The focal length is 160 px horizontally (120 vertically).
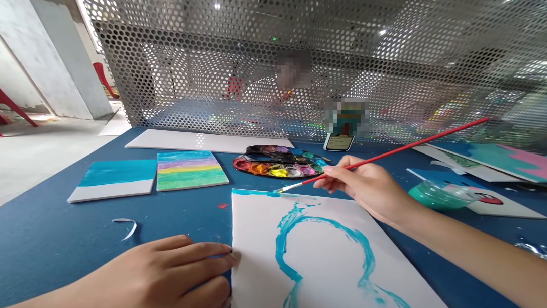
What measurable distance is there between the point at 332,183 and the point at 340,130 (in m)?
0.32

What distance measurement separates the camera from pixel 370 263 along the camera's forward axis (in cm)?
19.1

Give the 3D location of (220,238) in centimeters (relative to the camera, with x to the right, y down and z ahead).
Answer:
(-6.0, 12.9, 16.9)

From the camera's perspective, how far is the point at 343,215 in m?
0.25

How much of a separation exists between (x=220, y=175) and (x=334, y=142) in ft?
1.16

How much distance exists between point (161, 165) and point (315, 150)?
1.323 feet

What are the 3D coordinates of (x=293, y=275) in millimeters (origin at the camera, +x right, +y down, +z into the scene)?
(20, 156, 153)

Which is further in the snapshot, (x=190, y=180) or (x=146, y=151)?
(x=146, y=151)

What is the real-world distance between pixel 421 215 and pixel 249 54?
24.938 ft

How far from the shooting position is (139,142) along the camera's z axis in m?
0.33

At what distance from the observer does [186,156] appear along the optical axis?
310 millimetres

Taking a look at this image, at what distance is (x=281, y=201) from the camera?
250 mm

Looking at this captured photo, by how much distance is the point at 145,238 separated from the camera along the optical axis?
0.14 meters

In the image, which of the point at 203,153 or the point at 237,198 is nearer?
the point at 237,198

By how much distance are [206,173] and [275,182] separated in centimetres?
12.6

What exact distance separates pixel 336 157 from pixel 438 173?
231 millimetres

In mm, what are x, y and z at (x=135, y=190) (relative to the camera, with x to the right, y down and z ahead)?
(-197, 68, 194)

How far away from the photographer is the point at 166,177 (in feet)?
0.78

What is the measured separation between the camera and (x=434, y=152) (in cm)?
62.3

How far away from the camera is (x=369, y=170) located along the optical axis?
0.23 metres

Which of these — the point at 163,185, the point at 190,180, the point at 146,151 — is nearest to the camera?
the point at 163,185

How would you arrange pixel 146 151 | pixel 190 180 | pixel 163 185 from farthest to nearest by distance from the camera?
1. pixel 146 151
2. pixel 190 180
3. pixel 163 185

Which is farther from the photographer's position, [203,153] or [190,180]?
[203,153]
